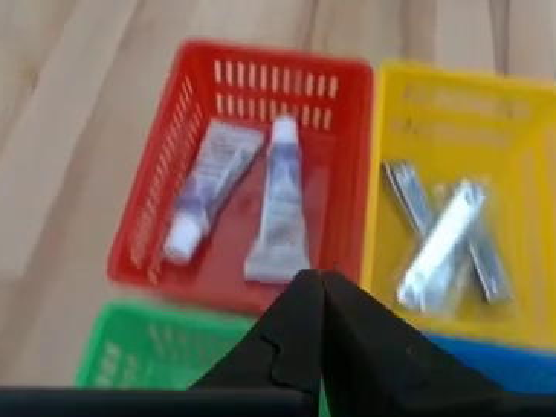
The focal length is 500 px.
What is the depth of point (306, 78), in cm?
29.4
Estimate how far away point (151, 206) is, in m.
0.256
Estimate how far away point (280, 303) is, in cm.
8.6
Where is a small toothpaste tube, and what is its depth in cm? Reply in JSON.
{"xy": [231, 141], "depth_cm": 31.1}
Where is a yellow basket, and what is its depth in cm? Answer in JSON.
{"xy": [483, 127], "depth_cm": 30.6}
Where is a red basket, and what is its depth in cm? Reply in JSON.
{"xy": [242, 86], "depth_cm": 30.5}
